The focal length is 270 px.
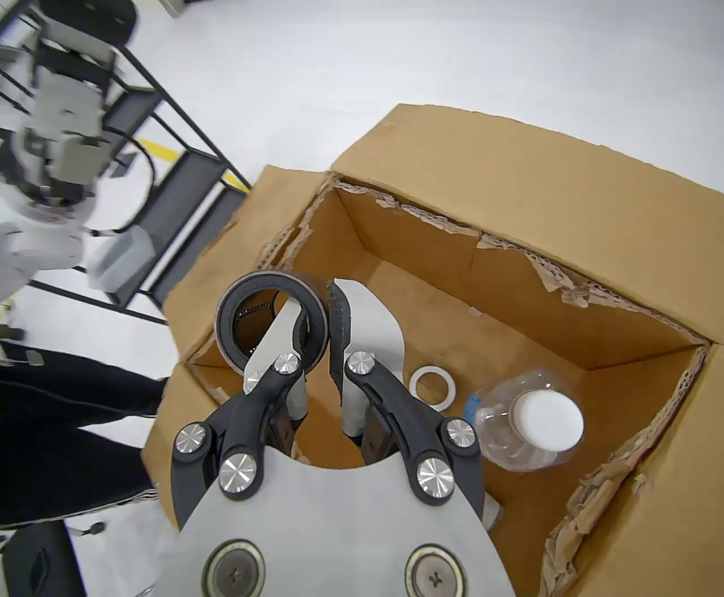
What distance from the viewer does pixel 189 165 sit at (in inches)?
45.60

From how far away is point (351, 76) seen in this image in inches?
63.76

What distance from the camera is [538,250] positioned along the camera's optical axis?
184 mm

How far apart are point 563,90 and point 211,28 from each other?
3.09 metres

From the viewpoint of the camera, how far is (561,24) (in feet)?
4.02

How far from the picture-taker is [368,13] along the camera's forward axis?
5.870 feet

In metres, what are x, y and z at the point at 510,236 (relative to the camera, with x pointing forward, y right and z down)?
(0.192, 0.122, -0.041)

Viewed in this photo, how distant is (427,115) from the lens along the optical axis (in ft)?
0.81

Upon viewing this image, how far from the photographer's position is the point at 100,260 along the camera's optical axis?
1.02 metres

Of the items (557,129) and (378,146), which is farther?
(557,129)

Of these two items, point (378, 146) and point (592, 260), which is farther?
point (378, 146)

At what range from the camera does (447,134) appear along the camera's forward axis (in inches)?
9.14

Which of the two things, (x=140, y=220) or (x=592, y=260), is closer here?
(x=592, y=260)

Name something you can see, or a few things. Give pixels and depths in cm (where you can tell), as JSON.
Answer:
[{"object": "flat white ring", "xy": [432, 386]}, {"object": "box", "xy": [509, 186], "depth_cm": 20.1}, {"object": "black metal rack", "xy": [168, 186], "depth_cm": 116.1}, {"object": "white cap", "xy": [537, 425]}, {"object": "black cylindrical ring", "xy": [230, 320]}]

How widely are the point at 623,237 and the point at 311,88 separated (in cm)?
199.9

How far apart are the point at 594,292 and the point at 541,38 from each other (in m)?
1.89

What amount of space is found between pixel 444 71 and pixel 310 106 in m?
0.79

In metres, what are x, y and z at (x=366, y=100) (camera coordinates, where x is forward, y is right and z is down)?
(1.511, 0.136, -1.090)
